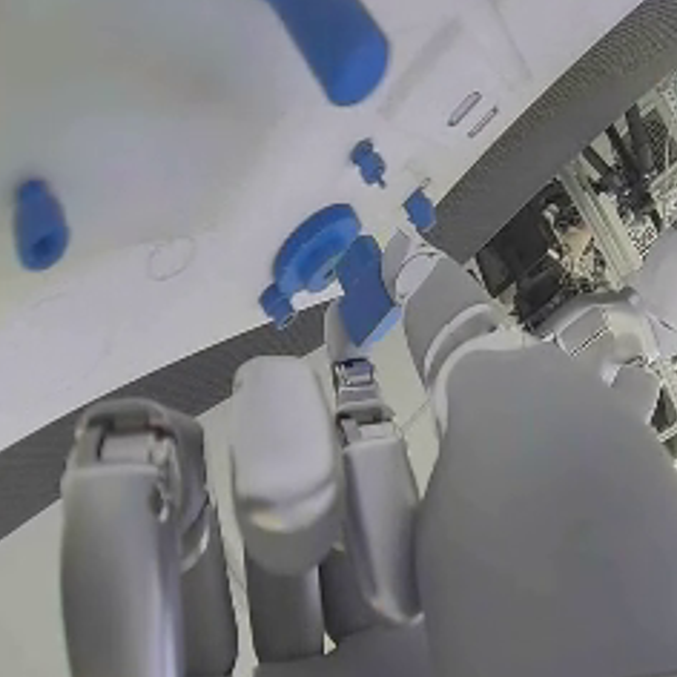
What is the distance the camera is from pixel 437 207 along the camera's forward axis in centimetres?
37.2

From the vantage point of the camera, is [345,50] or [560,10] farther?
[560,10]

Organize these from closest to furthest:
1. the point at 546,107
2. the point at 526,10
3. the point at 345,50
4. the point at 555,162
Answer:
the point at 345,50, the point at 526,10, the point at 546,107, the point at 555,162

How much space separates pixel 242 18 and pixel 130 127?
3.6 centimetres

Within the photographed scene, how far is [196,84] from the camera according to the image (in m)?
0.098

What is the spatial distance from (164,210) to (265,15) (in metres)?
0.070

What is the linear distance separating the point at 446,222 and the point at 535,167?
167 mm

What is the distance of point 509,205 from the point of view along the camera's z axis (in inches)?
22.21

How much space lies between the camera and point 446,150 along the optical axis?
0.865 ft

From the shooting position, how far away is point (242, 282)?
0.235 m

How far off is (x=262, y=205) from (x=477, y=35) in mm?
121

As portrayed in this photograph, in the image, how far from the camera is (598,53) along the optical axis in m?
0.256

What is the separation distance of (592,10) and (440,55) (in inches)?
4.93

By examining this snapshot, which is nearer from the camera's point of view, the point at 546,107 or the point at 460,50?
the point at 460,50

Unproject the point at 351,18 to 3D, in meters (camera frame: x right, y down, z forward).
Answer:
(0.000, -0.051, 0.069)

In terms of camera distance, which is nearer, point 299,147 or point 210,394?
point 299,147

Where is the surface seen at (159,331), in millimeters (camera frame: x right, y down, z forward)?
(-99, -5, 209)

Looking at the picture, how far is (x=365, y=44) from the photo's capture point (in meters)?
0.069

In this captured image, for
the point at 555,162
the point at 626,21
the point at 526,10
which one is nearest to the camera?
the point at 526,10

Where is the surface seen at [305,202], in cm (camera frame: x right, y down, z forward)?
(-1.9, -5.8, 21.0)

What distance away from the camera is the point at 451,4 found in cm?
13.8

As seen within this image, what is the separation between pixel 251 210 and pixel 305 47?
11.3 cm

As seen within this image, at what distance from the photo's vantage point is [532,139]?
0.362 metres
